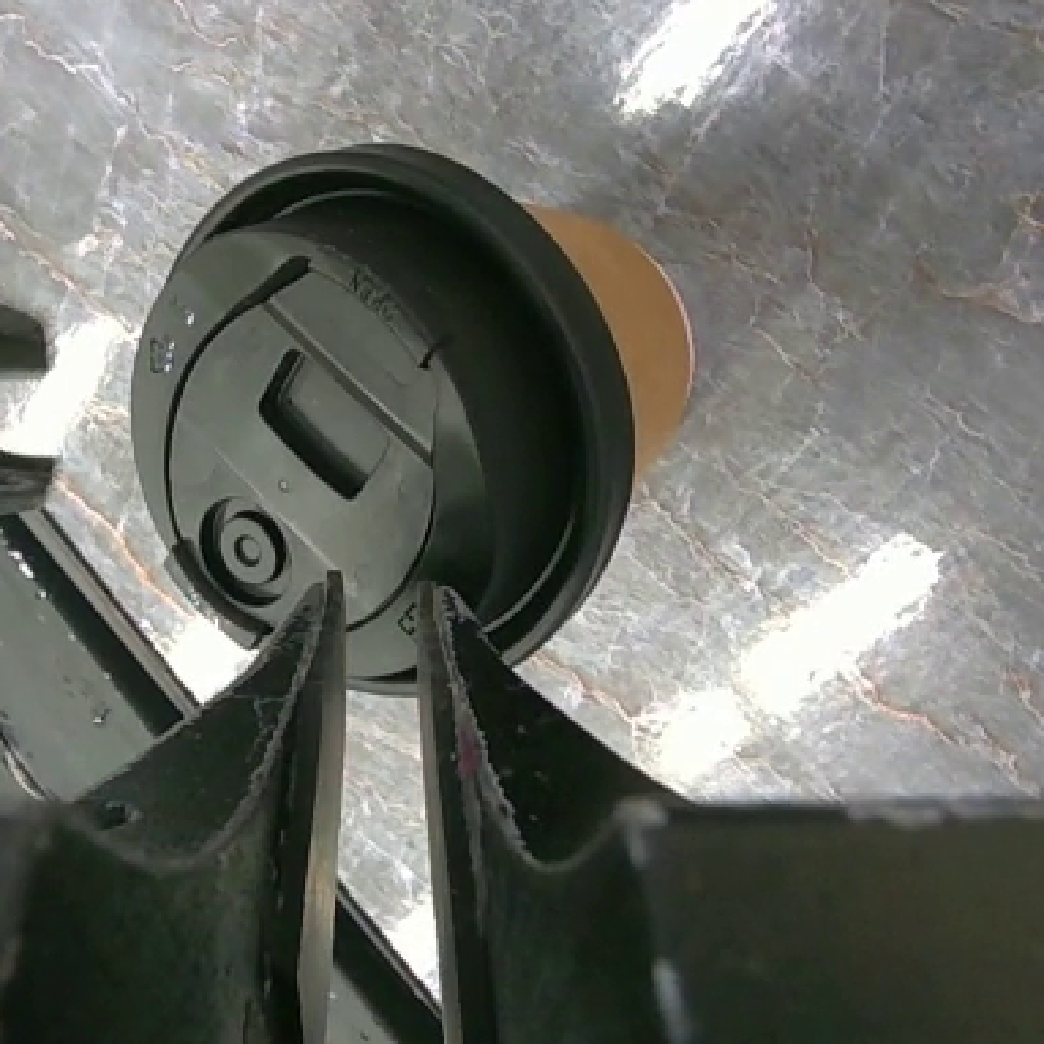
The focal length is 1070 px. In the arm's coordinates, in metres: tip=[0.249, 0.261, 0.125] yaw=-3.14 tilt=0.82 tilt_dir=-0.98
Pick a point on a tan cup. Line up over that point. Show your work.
Tan cup: at (633, 293)
Spot straight below the gripper: (396, 600)
Error right in the picture ~ 0.007 m
Error up in the picture ~ 0.039 m
Picture right, in the arm's axes = (cos(yaw), sin(yaw)) = (cos(-3.14), sin(-3.14)) = (-1.000, -0.002)
Picture up, in the arm's axes = (-sin(yaw), cos(yaw)) = (0.002, -1.000)
Move = error right * picture right + error up * picture up = 0.007 * (-1.000, -0.002) + 0.039 * (0.002, -1.000) = (-0.007, -0.039) m
Target = tip + move = (0.249, 0.261) + (-0.007, -0.039) = (0.242, 0.222) m
Distance to move = sqrt((-0.007)**2 + (-0.039)**2) = 0.040 m
Lined up before the move (within 0.02 m)? 0.040 >= 0.02, so no
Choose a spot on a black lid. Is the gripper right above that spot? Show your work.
Black lid: at (380, 382)
Spot straight below the gripper: (396, 600)
Error right in the picture ~ -0.001 m
Error up in the picture ~ 0.031 m
Picture right, in the arm's axes = (cos(yaw), sin(yaw)) = (cos(-3.14), sin(-3.14)) = (-1.000, -0.002)
Picture up, in the arm's axes = (-sin(yaw), cos(yaw)) = (0.002, -1.000)
Move = error right * picture right + error up * picture up = -0.001 * (-1.000, -0.002) + 0.031 * (0.002, -1.000) = (0.001, -0.031) m
Target = tip + move = (0.249, 0.261) + (0.001, -0.031) = (0.250, 0.230) m
Distance to move = sqrt(0.001**2 + (-0.031)**2) = 0.031 m
Lined up (within 0.02 m)? 0.031 >= 0.02, so no
